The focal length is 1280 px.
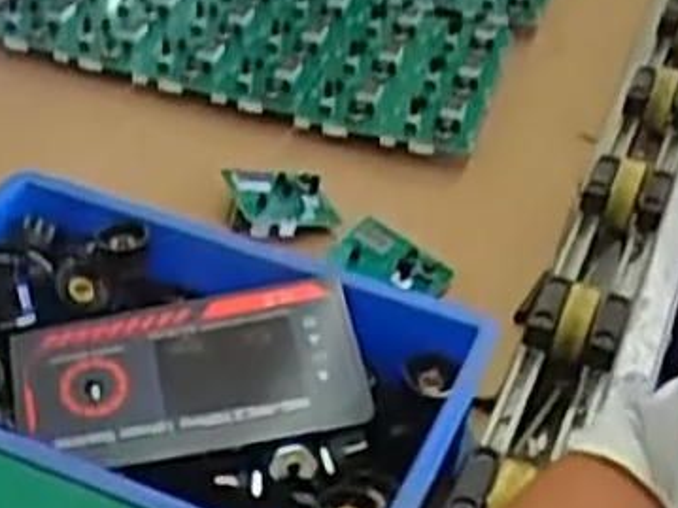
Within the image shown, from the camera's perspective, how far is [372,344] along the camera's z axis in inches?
26.70

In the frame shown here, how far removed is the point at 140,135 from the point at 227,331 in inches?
11.82

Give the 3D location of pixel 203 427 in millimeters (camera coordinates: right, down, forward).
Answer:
(-68, 87, 640)

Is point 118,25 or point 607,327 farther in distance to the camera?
point 118,25

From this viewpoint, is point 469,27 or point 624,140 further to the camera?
point 469,27

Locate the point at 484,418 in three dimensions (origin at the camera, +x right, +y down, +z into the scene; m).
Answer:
(0.079, 0.090, 0.708)

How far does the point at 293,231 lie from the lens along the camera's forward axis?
0.84m

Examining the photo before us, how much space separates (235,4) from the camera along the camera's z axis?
3.560ft

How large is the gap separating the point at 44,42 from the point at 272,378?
441 mm

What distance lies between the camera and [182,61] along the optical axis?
3.216ft

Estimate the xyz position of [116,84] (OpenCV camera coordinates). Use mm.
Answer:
(-173, -132, 979)

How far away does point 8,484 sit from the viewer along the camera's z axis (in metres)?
0.56

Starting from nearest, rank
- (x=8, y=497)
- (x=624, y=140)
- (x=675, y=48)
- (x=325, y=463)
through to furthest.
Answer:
(x=8, y=497) < (x=325, y=463) < (x=624, y=140) < (x=675, y=48)

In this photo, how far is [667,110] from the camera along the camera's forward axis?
97.1 cm

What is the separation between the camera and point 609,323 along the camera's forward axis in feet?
2.46

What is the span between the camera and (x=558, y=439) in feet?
2.31

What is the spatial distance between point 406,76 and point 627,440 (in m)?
0.58

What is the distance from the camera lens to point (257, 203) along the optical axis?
0.84m

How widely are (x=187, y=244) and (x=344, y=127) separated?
257mm

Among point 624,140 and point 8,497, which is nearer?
point 8,497

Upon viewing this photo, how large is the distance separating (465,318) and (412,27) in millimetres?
442

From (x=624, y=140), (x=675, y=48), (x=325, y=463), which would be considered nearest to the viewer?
(x=325, y=463)

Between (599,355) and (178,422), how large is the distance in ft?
0.80
